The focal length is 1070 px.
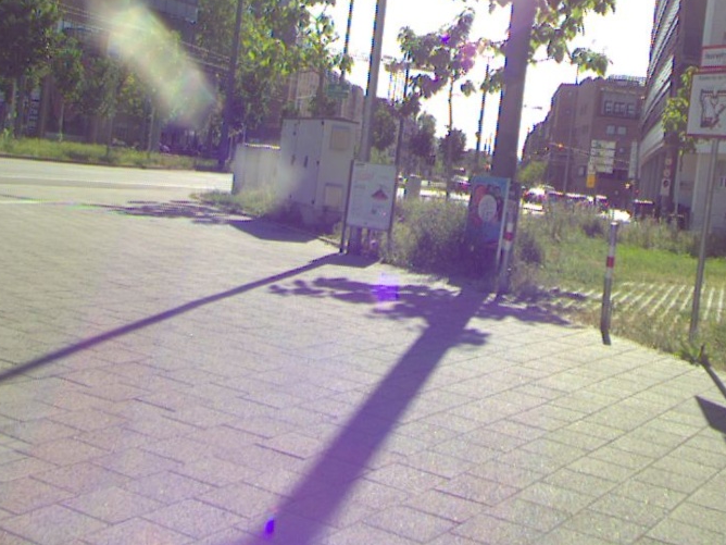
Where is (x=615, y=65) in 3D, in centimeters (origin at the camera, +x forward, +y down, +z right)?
(1689, -319, 405)

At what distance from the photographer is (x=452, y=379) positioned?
707 centimetres

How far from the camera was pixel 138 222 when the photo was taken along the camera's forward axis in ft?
55.0

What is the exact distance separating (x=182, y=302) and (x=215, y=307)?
28cm

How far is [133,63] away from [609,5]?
1377 inches

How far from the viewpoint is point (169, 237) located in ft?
48.3

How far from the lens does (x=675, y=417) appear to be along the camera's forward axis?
671 cm

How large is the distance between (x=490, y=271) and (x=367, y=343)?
5776mm

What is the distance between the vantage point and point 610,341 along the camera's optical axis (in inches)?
370

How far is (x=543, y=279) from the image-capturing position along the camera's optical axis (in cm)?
1385

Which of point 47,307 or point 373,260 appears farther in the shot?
point 373,260

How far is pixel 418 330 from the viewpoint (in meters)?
8.92

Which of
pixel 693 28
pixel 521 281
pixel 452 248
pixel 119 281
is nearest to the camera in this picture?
pixel 119 281

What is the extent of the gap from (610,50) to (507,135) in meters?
4.17

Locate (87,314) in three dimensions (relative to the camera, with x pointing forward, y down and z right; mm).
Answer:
(8011, 289, -2028)

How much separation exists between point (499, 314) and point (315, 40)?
1739cm

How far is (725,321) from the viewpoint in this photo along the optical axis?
11198 millimetres

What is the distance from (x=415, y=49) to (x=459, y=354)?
26.4 metres

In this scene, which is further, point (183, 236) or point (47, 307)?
point (183, 236)

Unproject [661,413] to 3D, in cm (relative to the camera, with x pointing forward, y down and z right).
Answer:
(673, 85, 187)

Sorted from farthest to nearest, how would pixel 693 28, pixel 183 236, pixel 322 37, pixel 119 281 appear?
pixel 693 28
pixel 322 37
pixel 183 236
pixel 119 281

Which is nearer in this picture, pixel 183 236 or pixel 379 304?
pixel 379 304

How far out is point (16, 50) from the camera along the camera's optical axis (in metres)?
37.1
